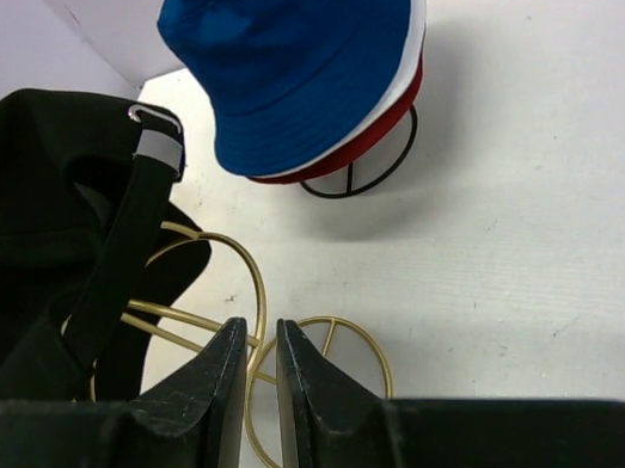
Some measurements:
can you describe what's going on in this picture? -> a robot gripper's dark fingers poke in from the bottom, over a white surface. a blue hat with white and red at its edge sits on a black wire stand, and a black fabric item with a strap hangs on a gold wire stand at the left.
By how much should the gripper move forward to bring its tips level with the spot at (384, 125)? -> The spot at (384, 125): 231 millimetres.
Find the left/right offset of the spot at (384, 125) relative to the tips of the gripper. -> Something like 97 millimetres right.
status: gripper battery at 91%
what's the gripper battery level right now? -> 91%
how far the spot at (408, 62) from gripper fingers -> 309 millimetres.
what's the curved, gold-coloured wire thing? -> a gold wire stand
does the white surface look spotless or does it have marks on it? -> it has small dark scuffs and specks scattered over it.
